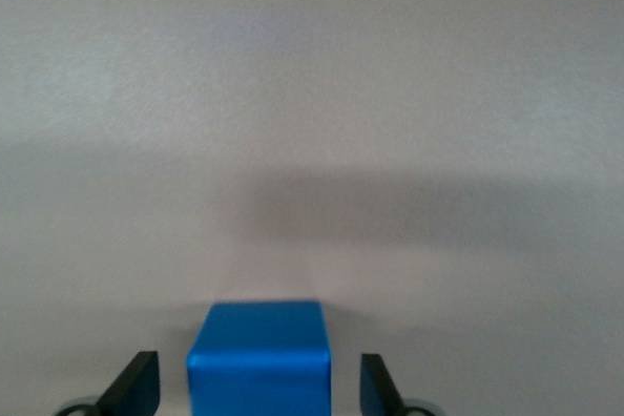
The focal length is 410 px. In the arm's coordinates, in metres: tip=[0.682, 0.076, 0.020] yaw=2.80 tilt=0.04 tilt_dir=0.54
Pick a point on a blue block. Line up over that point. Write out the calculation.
Blue block: pixel (258, 389)
Where the gripper would land: (263, 369)
Offset right in the image ≈ 0.000 m
Offset up in the image ≈ 0.005 m (measured parallel to the ground, though from here the point appears below the landing spot)
Image right, in the arm's axes = (cos(yaw), sin(yaw)) = (cos(2.80), sin(2.80)) = (-0.942, 0.335)
Image up, in the arm's axes = (-sin(yaw), cos(yaw)) = (-0.335, -0.942)
Move = offset right × image right + offset up × image up = 0.000 × (-0.942, 0.335) + 0.005 × (-0.335, -0.942) = (-0.002, -0.005) m
Goal = tip + move = (0.682, 0.076) + (-0.002, -0.005) = (0.680, 0.071) m
Distance to move = √((-0.002)² + (-0.005)²) = 0.005 m
Lined up to begin with (within 0.02 m)? 0.005 < 0.02, so yes
